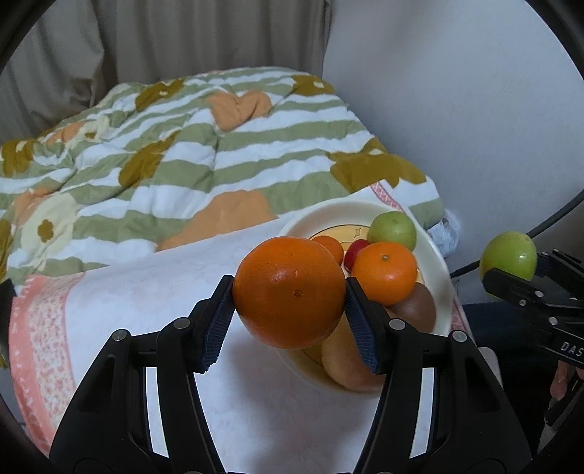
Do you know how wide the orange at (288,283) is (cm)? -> Roughly 5.3 cm.
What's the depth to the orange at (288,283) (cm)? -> Roughly 9.1 cm from the viewpoint.
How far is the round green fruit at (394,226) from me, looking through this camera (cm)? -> The depth is 19.9 cm.
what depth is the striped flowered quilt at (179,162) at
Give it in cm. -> Maybe 46.2 cm.
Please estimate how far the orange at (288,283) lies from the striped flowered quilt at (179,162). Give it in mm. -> I'd say 481 mm.
